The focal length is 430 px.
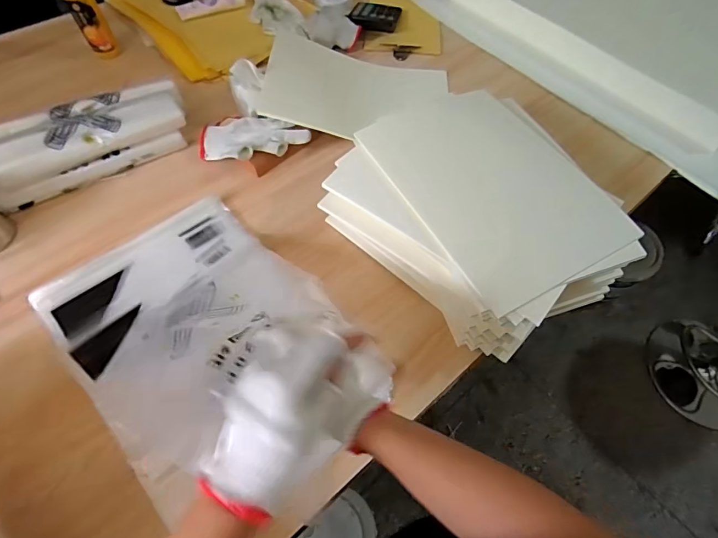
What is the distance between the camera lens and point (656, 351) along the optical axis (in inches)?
59.41

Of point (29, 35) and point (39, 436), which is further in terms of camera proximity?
point (29, 35)

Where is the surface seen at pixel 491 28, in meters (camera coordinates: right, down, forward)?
(0.340, -0.614, 1.057)

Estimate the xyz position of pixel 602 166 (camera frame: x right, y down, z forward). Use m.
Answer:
(0.494, -0.208, 0.815)

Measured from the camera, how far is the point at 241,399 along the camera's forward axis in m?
0.33

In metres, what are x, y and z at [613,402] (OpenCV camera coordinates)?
(0.829, 0.435, 1.305)

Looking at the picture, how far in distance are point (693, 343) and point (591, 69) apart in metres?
1.02

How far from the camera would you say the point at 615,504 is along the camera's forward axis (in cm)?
116.5

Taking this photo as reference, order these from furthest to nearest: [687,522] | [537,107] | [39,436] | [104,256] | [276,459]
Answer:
[687,522] → [537,107] → [104,256] → [39,436] → [276,459]

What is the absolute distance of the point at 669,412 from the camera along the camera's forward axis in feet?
4.17

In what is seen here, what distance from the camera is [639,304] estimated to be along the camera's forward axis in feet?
4.64

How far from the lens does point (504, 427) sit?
4.242 ft

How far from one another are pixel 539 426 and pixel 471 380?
25.0 centimetres

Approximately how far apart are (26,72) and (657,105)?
4.228 feet

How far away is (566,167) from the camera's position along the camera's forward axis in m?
0.60

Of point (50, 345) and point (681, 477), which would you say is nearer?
point (50, 345)

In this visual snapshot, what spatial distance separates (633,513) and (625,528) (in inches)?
1.92

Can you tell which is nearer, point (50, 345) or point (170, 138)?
point (50, 345)

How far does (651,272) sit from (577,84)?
756 mm

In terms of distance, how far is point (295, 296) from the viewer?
542 millimetres

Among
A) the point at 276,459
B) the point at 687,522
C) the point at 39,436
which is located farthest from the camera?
the point at 687,522

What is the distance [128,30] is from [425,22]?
669 millimetres

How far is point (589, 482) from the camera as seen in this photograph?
1.19 m
